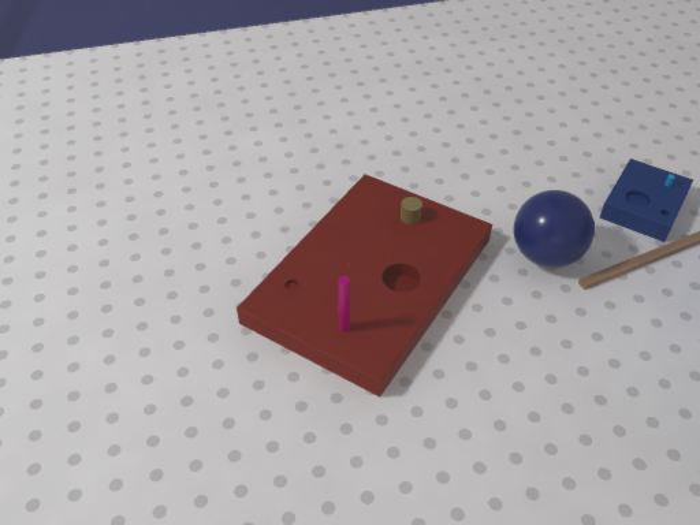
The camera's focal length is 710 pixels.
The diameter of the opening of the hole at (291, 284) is 0.4 in.
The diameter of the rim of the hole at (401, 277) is 1.2 in.
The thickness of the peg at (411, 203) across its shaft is 0.7 in.
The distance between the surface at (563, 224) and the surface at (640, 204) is 4.7 in.
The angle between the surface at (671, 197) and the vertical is 90 deg.
